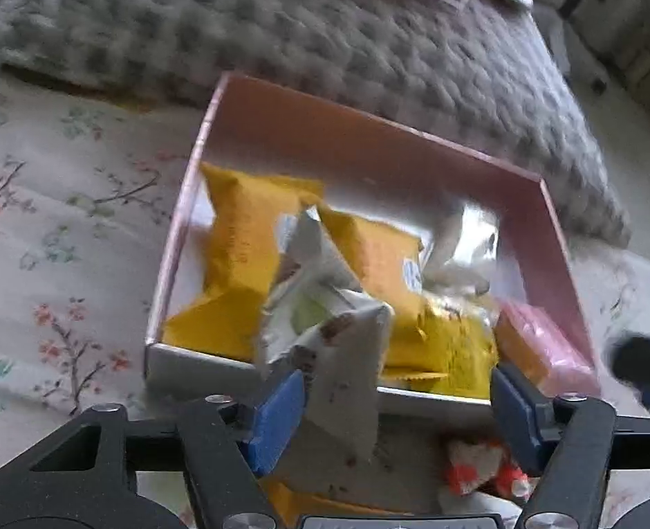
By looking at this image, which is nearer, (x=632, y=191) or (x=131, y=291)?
(x=131, y=291)

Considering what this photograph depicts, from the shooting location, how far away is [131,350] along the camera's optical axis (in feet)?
0.789

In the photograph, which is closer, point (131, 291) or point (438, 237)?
point (131, 291)

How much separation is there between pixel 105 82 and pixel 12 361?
196mm

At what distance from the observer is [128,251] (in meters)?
0.269

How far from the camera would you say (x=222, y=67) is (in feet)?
1.082

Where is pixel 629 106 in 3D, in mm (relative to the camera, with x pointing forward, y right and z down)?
(1831, 1271, -671)

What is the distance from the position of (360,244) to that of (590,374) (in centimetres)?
15.0

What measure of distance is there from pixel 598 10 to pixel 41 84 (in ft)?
7.757

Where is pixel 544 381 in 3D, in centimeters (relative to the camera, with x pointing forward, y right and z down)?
(25.6, 11.7, 6.4)

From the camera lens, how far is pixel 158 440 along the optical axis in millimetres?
88

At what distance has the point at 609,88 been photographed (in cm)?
184.5

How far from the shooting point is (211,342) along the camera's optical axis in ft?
0.753

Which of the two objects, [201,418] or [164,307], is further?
[164,307]

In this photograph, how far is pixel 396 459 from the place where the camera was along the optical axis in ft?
0.849

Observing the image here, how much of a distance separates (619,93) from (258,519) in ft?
7.695

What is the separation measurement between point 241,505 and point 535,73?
1.602ft

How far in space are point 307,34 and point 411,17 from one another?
11.2 cm

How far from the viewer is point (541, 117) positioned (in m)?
0.407

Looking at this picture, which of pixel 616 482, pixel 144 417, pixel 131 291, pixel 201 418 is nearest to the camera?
pixel 201 418

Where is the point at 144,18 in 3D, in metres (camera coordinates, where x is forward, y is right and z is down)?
(0.304, -0.127, -0.161)

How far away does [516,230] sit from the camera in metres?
0.391

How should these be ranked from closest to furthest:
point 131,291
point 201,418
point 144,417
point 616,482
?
1. point 201,418
2. point 144,417
3. point 131,291
4. point 616,482
